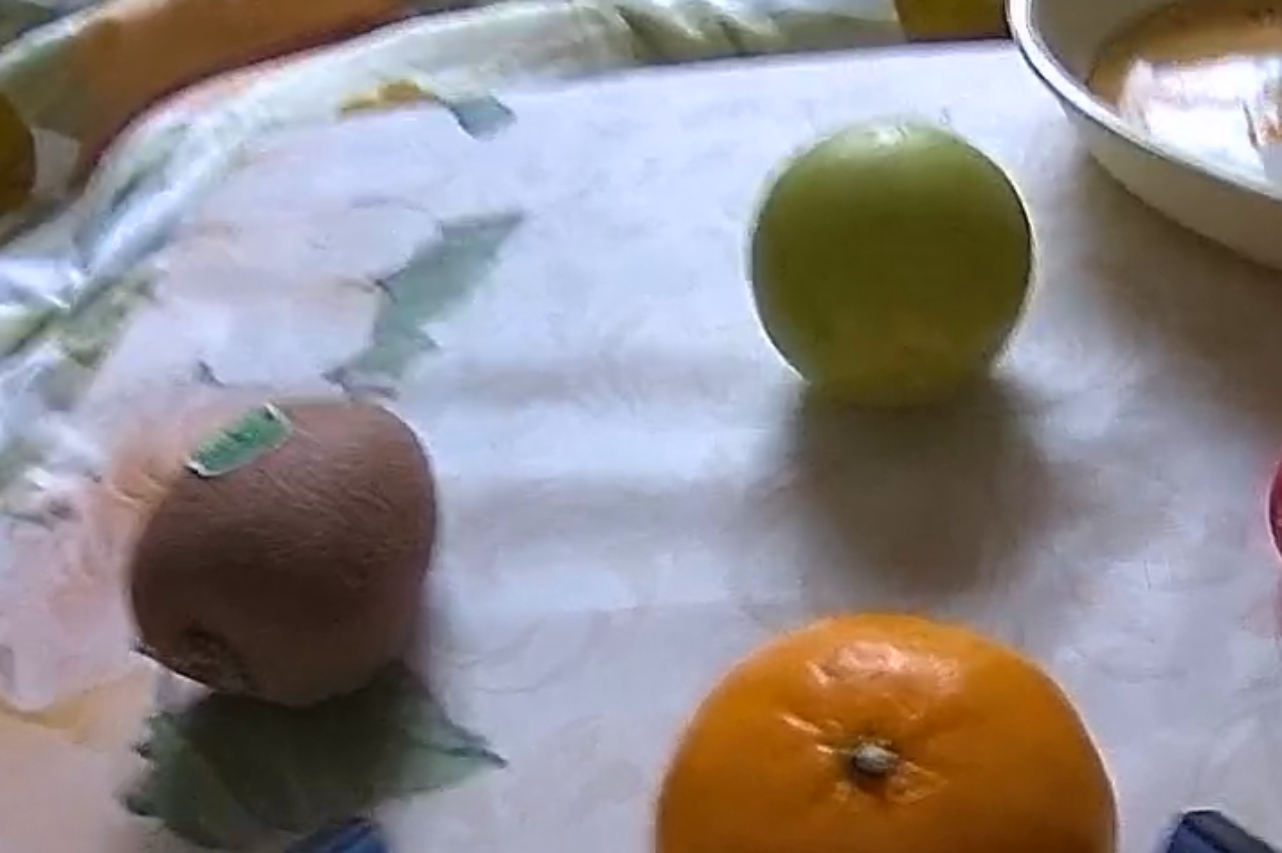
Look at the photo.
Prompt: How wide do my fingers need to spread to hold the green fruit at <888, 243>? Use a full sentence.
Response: The physical width of the green fruit at <888, 243> comes out to 5.1 cm.

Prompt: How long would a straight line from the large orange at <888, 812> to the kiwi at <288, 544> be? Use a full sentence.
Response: Between the large orange at <888, 812> and the kiwi at <288, 544>, the distance is 11.1 cm.

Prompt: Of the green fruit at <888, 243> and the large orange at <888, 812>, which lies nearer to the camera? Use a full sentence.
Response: Measured from the camera, the closer of the green fruit at <888, 243> and the large orange at <888, 812> is the large orange.

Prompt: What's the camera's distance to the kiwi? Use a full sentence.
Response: The image puts the kiwi at a depth of 20.3 cm.

